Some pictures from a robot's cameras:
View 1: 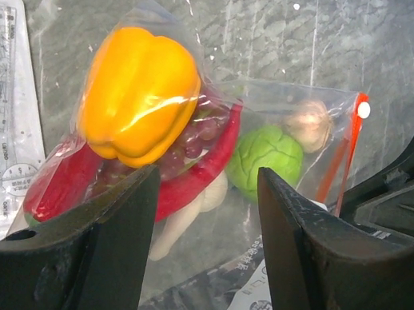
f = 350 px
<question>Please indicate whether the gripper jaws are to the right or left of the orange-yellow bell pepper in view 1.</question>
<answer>right</answer>
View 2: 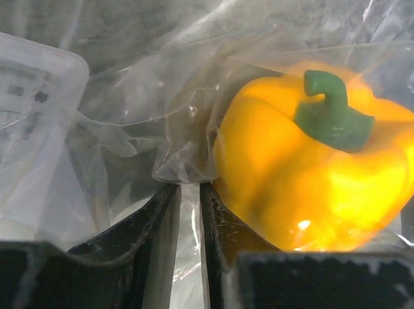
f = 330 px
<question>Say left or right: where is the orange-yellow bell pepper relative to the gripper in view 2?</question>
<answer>right</answer>
